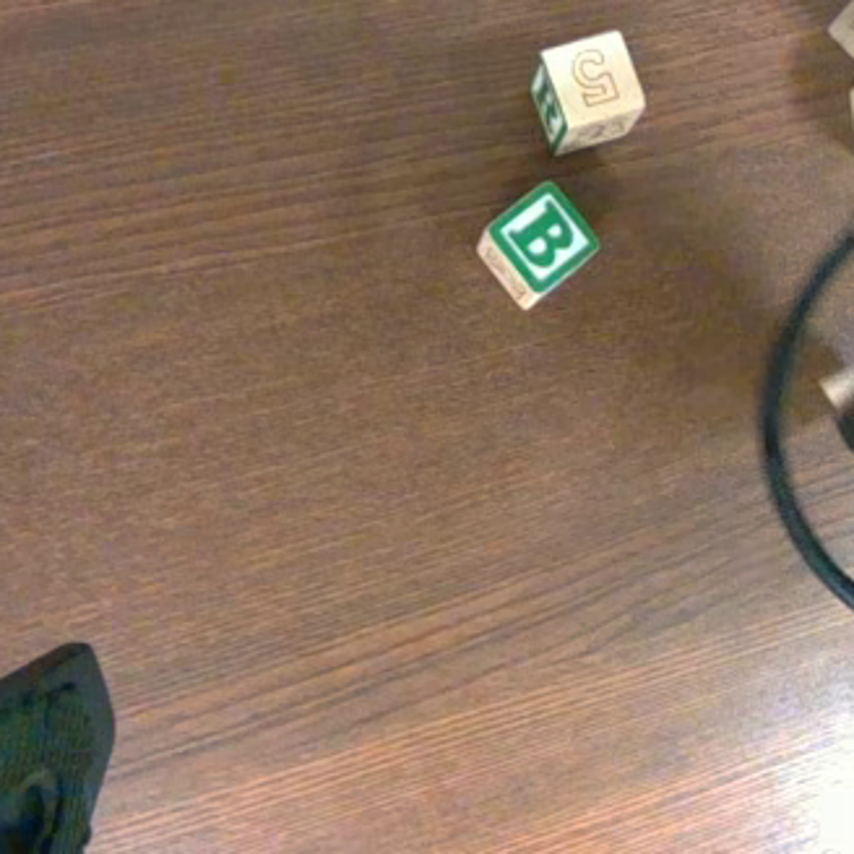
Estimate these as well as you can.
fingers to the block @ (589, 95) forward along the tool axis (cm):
24.3
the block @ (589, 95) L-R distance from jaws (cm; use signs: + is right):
2.1
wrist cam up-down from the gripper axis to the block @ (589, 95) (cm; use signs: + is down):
-3.4
